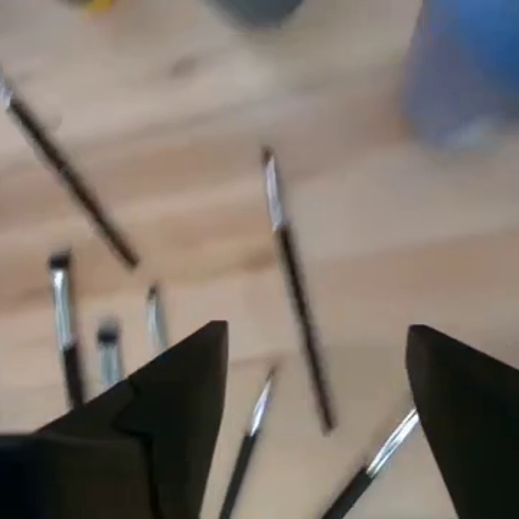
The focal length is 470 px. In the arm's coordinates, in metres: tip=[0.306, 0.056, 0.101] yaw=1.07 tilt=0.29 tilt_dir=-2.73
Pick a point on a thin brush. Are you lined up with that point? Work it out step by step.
Thin brush: pixel (283, 232)
Where the gripper would land: (357, 256)
Gap right in the image ≈ -0.035 m
Gap up in the image ≈ 0.010 m
Image right, in the arm's axes = (cos(yaw), sin(yaw)) = (cos(1.07), sin(1.07)) = (0.480, 0.877)
Image up, in the arm's axes = (-sin(yaw), cos(yaw)) = (-0.877, 0.480)
Move = gap right × image right + gap up × image up = -0.035 × (0.480, 0.877) + 0.010 × (-0.877, 0.480) = (-0.026, -0.026) m
New position = tip + move = (0.306, 0.056) + (-0.026, -0.026) = (0.280, 0.030) m
Length of the move = √((-0.026)² + (-0.026)²) = 0.037 m
Lined up (within 0.02 m)? 0.037 ≥ 0.02, so no
